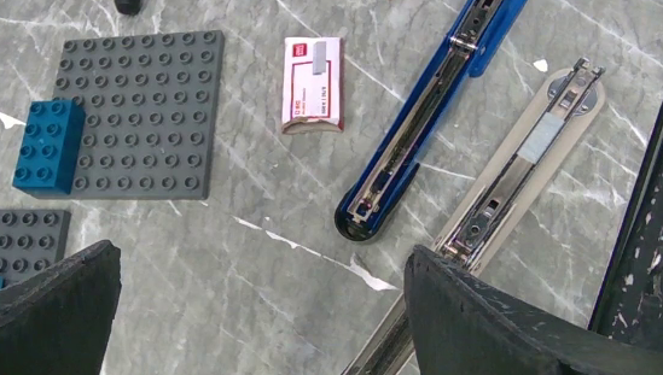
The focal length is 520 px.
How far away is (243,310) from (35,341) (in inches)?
9.00

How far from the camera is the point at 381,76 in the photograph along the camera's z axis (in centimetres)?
36.0

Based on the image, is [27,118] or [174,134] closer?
[174,134]

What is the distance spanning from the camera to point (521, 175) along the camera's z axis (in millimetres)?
302

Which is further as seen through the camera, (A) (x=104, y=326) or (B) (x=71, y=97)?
(B) (x=71, y=97)

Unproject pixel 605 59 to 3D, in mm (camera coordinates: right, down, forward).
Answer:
(174, -81, 349)

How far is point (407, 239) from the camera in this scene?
32.2cm

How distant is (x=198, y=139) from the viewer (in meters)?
0.349

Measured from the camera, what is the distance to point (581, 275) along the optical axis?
30.7 cm

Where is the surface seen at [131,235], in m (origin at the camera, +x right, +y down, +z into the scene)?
(-0.135, 0.033, 0.339)

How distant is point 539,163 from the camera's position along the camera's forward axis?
0.325 metres

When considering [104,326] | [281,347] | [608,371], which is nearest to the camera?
[608,371]

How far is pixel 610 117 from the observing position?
33.6cm

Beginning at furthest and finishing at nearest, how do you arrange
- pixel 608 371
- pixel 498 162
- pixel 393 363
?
pixel 498 162 → pixel 393 363 → pixel 608 371

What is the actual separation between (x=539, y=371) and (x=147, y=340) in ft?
0.949

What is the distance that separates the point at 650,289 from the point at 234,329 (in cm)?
23.5

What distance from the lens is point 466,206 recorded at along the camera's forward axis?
32.4cm

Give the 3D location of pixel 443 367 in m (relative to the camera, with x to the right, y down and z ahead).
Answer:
(0.024, 0.039, 0.115)

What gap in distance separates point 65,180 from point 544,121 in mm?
304

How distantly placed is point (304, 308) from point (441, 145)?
0.134m

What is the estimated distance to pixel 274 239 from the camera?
33.0cm

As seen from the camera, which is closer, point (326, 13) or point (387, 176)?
point (387, 176)

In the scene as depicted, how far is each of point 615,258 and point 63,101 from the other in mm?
362
